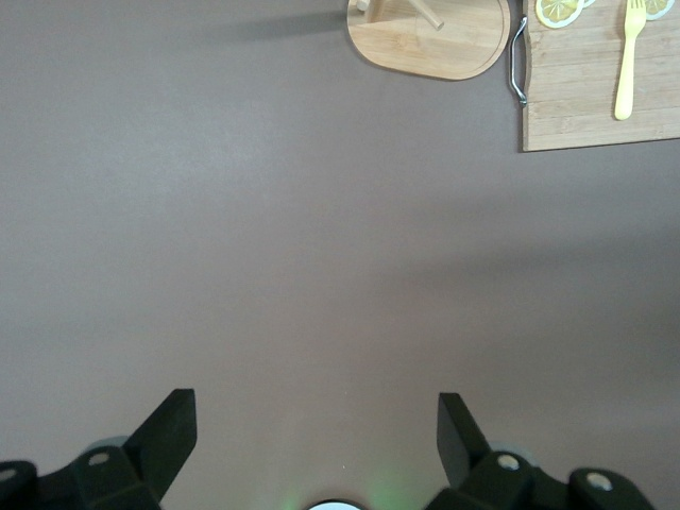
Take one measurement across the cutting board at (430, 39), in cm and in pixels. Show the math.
True span ≈ 21.0 cm
Edge pixels: (352, 39), (507, 39)
Apparent span = 507 − 352 = 155 px
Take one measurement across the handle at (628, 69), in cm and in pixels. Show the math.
True span ≈ 10.1 cm
Edge pixels: (622, 119), (633, 40)
Apparent span = √((633 − 622)² + (119 − 40)²) = 80 px
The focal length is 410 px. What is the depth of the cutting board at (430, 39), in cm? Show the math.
Distance from the camera = focal length × true span ÷ apparent span = 410 × 21.0 ÷ 155 = 55.5 cm
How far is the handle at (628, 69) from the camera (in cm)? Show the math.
Distance from the camera = focal length × true span ÷ apparent span = 410 × 10.1 ÷ 80 = 51.8 cm
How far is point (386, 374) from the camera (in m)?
0.659
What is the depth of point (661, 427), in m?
0.690
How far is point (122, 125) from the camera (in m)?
0.573
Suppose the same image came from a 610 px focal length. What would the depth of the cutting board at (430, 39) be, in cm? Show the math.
Distance from the camera = focal length × true span ÷ apparent span = 610 × 21.0 ÷ 155 = 82.6 cm
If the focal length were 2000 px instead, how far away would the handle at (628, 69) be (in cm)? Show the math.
Distance from the camera = focal length × true span ÷ apparent span = 2000 × 10.1 ÷ 80 = 252.5 cm
